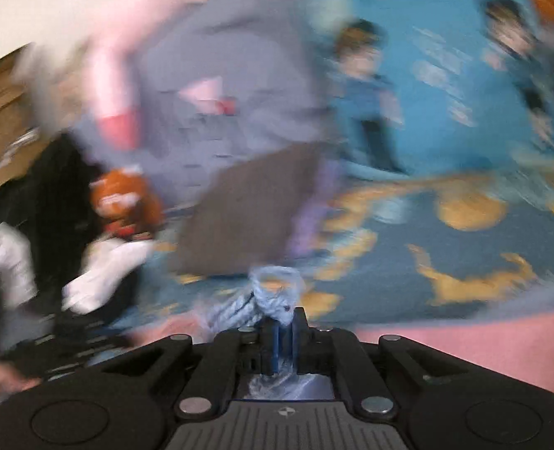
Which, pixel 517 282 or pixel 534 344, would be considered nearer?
pixel 534 344

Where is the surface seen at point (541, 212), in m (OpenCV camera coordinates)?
(0.300, -0.020, 0.253)

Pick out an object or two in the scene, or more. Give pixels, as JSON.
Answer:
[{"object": "blue fringe", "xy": [274, 290]}]

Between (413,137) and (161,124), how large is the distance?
60.6 cm

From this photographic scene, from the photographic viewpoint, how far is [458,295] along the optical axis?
0.243m

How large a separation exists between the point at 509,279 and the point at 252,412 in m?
0.281

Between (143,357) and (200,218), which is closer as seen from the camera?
(143,357)

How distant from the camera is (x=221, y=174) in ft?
1.561

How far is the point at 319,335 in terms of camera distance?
0.318ft

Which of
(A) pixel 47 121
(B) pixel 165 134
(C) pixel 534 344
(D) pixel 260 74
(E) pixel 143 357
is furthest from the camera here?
(A) pixel 47 121

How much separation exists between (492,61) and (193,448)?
1.613 feet

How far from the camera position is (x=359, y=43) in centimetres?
39.0

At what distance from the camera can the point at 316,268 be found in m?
0.362

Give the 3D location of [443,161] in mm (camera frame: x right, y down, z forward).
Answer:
(229, -92, 375)

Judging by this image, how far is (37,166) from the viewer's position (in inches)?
29.41

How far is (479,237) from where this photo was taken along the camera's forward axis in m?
0.278

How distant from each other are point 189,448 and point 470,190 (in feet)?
1.309

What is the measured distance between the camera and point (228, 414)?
0.052 meters
